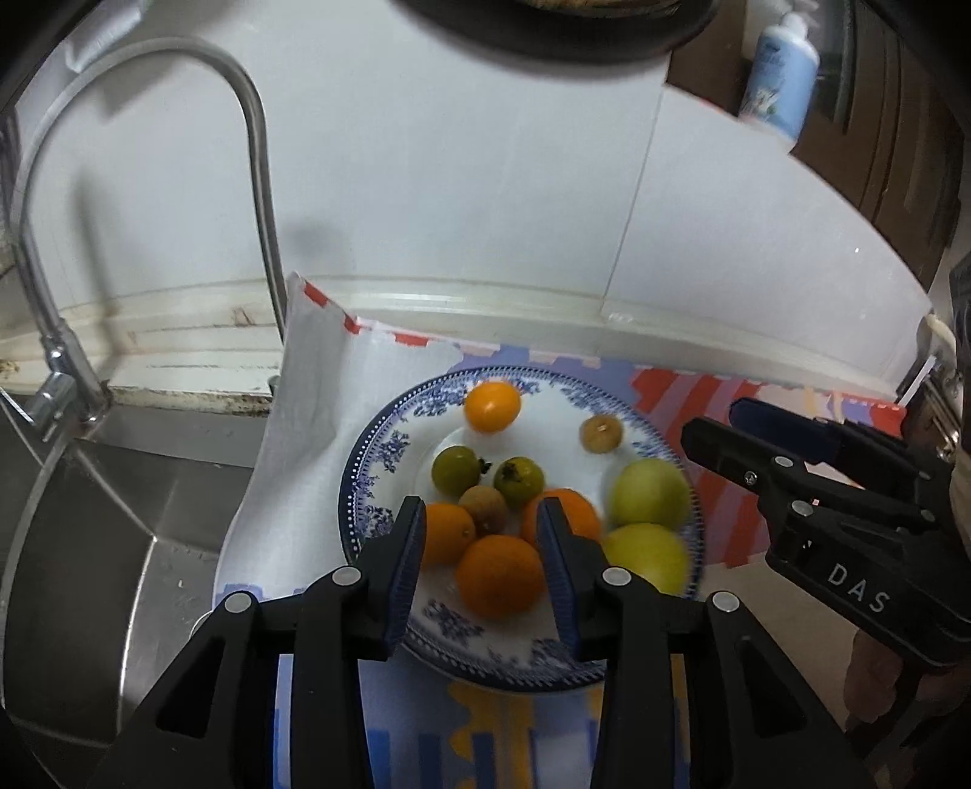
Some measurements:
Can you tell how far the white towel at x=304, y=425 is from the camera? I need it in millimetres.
199 millimetres
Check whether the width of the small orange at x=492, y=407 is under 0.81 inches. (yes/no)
no
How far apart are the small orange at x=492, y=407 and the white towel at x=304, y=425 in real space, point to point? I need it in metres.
0.115 metres
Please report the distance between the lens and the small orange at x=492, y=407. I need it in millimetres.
232 millimetres
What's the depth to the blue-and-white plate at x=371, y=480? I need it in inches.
7.8 inches
